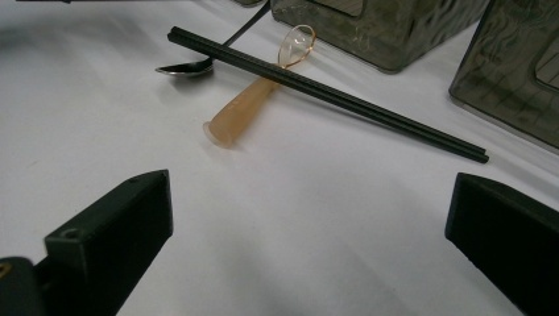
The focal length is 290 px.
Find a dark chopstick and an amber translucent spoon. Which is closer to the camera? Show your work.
Dark chopstick: pixel (181, 36), depth: about 22.2 cm
Amber translucent spoon: pixel (224, 128), depth: about 17.5 cm
Compare the depths: 17.5 < 22.2
Answer: amber translucent spoon
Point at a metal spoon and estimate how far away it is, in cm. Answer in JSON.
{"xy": [191, 69], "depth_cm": 22.4}
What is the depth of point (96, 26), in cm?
31.6
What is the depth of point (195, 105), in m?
0.210
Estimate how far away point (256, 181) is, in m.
0.162
